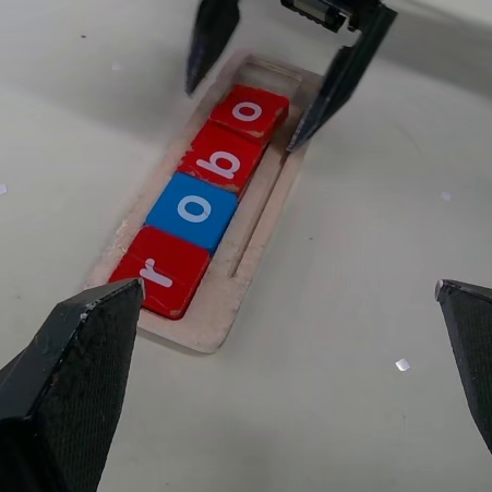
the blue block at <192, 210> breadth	3.2 cm
